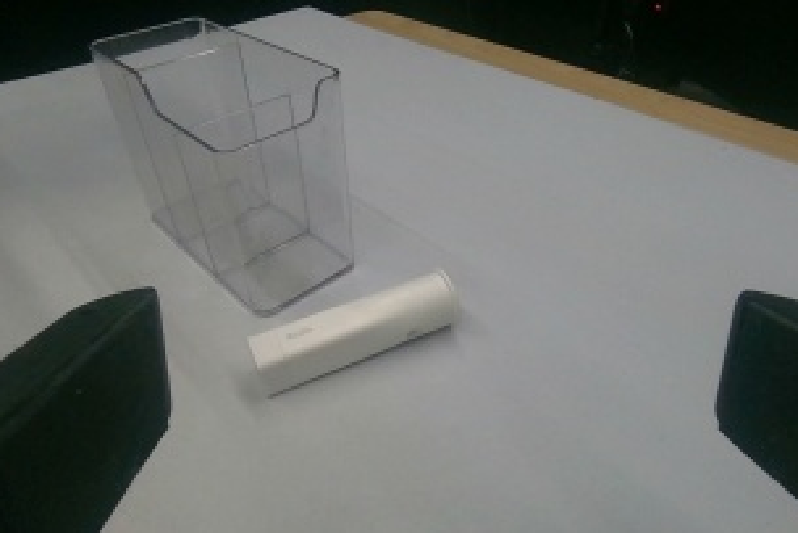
1. What does the short white tube at [337, 337] measure across, in millimetres?
About 23 mm.
2. Tell me how long the short white tube at [337, 337] is, end to end. Give it in millimetres.
About 88 mm.
3. Depth to the short white tube at [337, 337], please. Give it in millimetres.
About 232 mm.
